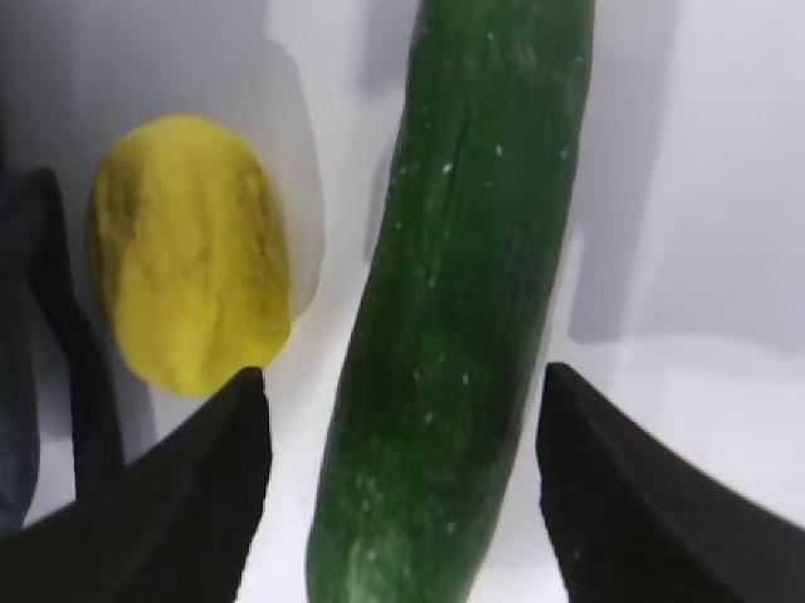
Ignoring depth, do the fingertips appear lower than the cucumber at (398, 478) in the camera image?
No
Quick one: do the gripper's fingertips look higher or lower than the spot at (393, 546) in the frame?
Higher
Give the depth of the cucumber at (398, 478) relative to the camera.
0.111 metres
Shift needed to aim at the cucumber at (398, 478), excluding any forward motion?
Left 0.001 metres and down 0.006 metres
